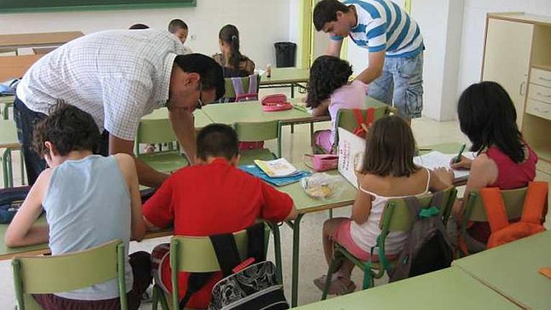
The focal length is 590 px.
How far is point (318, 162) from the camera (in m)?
2.957
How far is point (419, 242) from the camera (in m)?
2.383
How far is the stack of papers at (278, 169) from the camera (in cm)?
289.1
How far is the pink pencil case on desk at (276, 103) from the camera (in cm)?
423.6
